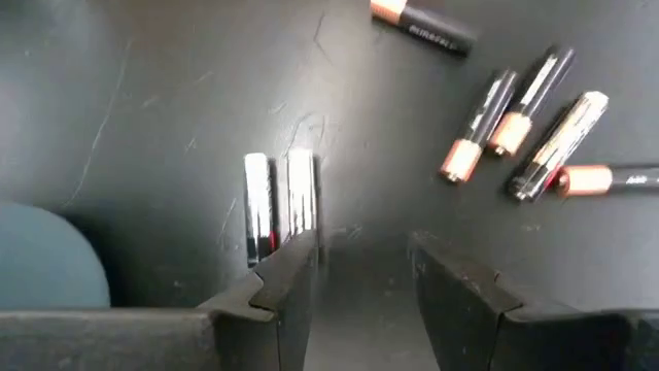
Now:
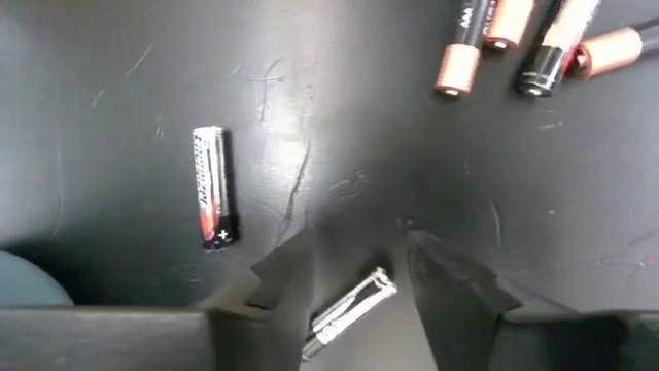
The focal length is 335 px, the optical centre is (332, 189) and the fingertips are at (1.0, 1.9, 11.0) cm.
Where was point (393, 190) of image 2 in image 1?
[384, 248]
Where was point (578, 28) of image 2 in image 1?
[562, 154]
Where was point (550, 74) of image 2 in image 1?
[535, 185]
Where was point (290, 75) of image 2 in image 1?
[320, 127]
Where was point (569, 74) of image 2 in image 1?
[552, 189]
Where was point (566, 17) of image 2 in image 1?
[555, 143]
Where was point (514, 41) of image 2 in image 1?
[510, 151]
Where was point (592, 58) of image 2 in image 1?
[570, 181]
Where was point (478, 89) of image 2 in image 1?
[474, 181]
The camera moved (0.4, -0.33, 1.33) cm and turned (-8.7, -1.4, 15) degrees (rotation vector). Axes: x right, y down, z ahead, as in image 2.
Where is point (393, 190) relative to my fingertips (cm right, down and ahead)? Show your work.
Match in image 1: (384, 248)
Lens distortion: small
With the camera's turn undone = (384, 248) rotated by (8.7, 1.4, -15) degrees = (399, 181)
Shift in y = 181 - 190 = -9 px, too small to triangulate
Depth ~ 11.7 cm
Right of the camera = (x - centre x) * depth / focal length = (393 - 332) * 11.7 / 335 = 2.1 cm
Down from the camera = (y - centre y) * depth / focal length = (190 - 189) * 11.7 / 335 = 0.0 cm
Offset = (right, down, depth) - fingertips = (2.1, 0.0, 11.7) - (1.0, 1.9, 11.0) = (1.1, -1.9, 0.7) cm
Between the fingers? maybe
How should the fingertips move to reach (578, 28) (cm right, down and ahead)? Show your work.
Match in image 1: (562, 154)
Lens distortion: small
With the camera's turn undone = (562, 154) rotated by (8.7, 1.4, -15) degrees = (559, 37)
Shift in x = 559 - 578 = -19 px
Pixels from centre = 559 - 332 = 227 px
Depth = (focal length * move right - pixels from centre * move ahead) / shift = (335 * 0.4 - 227 * 1.33) / (-19) = (134 - 301.91) / (-19) = -167.91 / (-19) = 8.8 cm
Right of the camera = (x - centre x) * depth / focal length = (578 - 332) * 8.8 / 335 = 6.5 cm
Down from the camera = (y - centre y) * depth / focal length = (28 - 189) * 8.8 / 335 = -4.2 cm
Offset = (right, down, depth) - fingertips = (6.5, -4.2, 8.8) - (1.0, 1.9, 11.0) = (5.5, -6.1, -2.2) cm
Between the fingers? no
